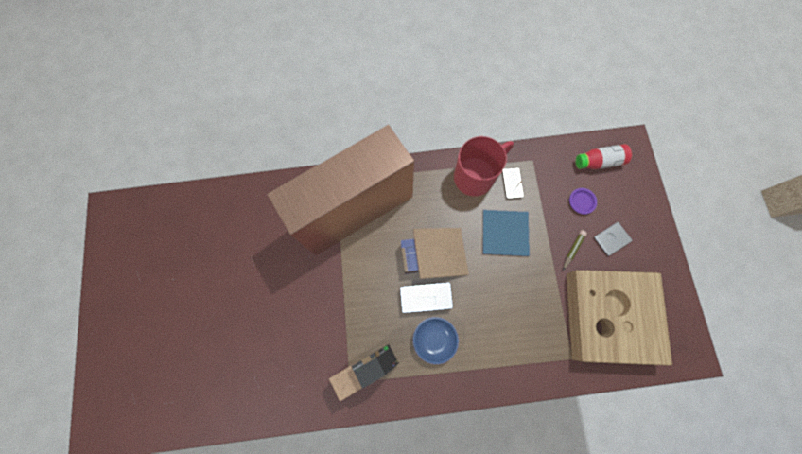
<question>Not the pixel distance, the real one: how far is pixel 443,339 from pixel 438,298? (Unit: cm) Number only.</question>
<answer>8.0</answer>
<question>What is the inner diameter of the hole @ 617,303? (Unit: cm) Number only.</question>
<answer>5.0</answer>
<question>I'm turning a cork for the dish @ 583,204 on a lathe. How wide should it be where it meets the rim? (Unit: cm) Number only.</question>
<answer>4.8</answer>
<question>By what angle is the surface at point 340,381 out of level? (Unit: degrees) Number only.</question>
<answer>0</answer>
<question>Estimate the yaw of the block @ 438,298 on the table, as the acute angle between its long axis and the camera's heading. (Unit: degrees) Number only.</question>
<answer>89</answer>
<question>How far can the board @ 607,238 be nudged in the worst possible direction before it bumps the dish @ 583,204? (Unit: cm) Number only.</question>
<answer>4.6</answer>
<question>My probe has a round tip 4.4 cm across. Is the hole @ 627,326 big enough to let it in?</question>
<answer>no</answer>
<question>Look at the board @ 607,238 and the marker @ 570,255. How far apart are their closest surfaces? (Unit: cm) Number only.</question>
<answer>1.7</answer>
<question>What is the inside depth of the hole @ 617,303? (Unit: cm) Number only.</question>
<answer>2.3</answer>
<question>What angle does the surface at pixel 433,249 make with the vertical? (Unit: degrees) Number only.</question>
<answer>67</answer>
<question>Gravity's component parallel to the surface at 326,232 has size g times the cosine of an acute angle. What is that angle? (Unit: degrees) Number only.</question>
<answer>0</answer>
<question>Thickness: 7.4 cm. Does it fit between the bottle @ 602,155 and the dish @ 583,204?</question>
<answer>no</answer>
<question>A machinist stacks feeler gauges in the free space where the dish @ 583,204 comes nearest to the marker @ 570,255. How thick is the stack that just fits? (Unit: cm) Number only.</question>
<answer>3.7</answer>
